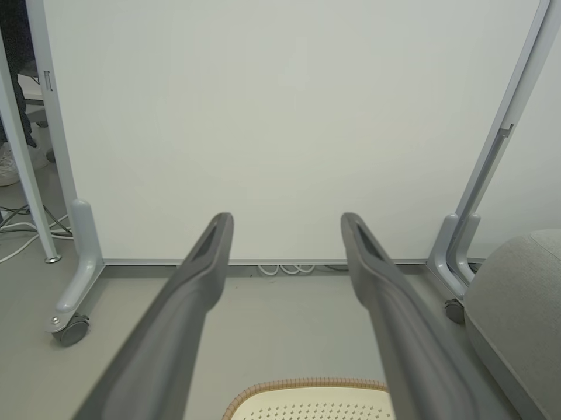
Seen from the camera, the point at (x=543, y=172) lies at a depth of 764 millimeters.
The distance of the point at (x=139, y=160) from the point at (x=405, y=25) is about 617 millimeters.
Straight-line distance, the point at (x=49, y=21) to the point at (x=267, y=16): 382 millimeters.
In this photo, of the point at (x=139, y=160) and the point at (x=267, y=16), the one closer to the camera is the point at (x=267, y=16).
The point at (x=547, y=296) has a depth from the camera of 454 millimeters.
